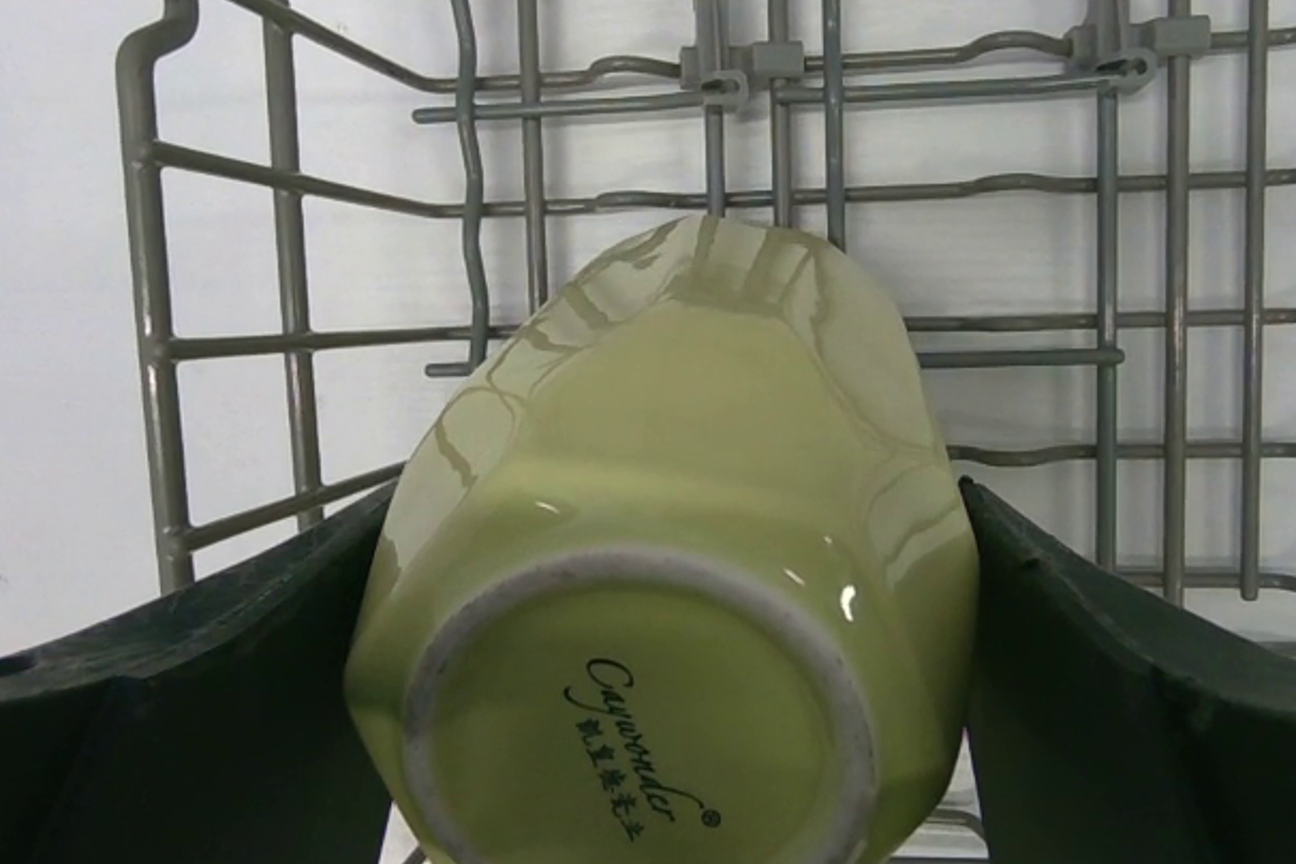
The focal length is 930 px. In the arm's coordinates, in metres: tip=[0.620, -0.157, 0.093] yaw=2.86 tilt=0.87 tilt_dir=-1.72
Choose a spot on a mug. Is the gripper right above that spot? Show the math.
Mug: pixel (657, 670)
Spot straight below the gripper: (692, 499)
Error right in the picture ≈ 0.009 m (measured parallel to the ground, though from here the point appears left of the landing spot)
Error up in the picture ≈ -0.007 m
Picture right, in the arm's axes = (cos(yaw), sin(yaw)) = (cos(2.86), sin(2.86)) = (-0.961, 0.278)
Picture up, in the arm's axes = (-sin(yaw), cos(yaw)) = (-0.278, -0.961)
Move = error right · picture right + error up · picture up = 0.009 · (-0.961, 0.278) + (-0.007) · (-0.278, -0.961) = (-0.007, 0.009) m
Target = tip + move = (0.620, -0.157) + (-0.007, 0.009) = (0.613, -0.148) m
Distance to move = √((-0.007)² + 0.009²) = 0.011 m
Lined up (within 0.02 m)? 0.011 < 0.02, so yes
